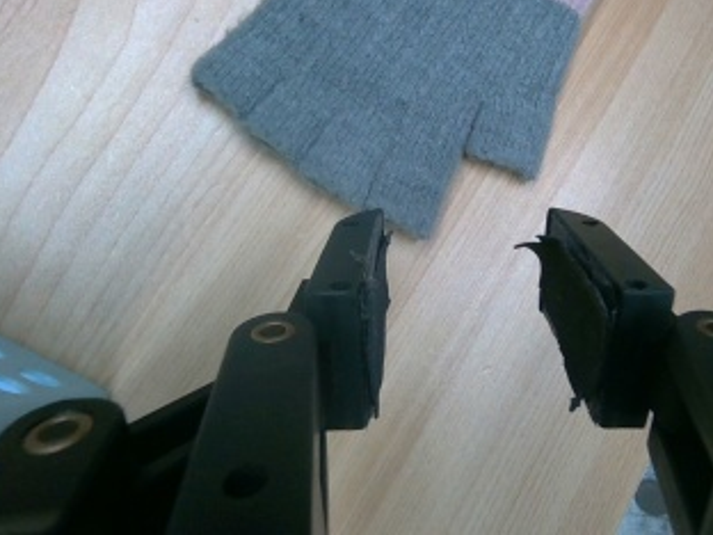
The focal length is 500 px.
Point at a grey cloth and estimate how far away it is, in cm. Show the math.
Position in the image: (382, 78)
Edges: (231, 112), (551, 112)
Span in the image = 551 − 231 = 320 px
Real span ≈ 11.4 cm
Depth = focal length × real span / span in the image = 500 × 11.4 / 320 = 17.8 cm
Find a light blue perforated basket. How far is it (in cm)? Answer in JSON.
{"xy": [5, 380], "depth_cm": 11.1}
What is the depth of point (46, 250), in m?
0.15
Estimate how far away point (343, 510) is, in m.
0.16
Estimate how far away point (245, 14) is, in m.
0.17
